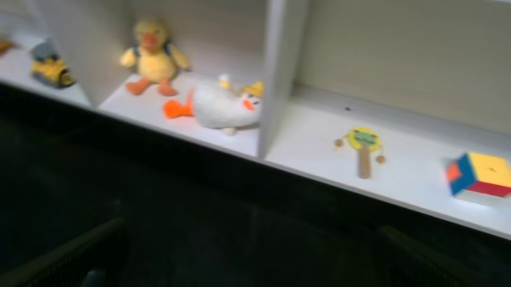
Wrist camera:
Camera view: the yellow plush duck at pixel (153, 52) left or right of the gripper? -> left
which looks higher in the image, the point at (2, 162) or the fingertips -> the point at (2, 162)
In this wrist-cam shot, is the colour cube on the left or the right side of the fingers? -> right
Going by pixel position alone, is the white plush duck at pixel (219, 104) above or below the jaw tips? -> above
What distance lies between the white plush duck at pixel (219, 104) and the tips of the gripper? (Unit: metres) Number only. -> 0.31
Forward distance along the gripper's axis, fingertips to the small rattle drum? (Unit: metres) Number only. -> 0.30
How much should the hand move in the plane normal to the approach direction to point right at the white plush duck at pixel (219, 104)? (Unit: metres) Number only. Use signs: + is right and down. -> [-0.06, 0.06]
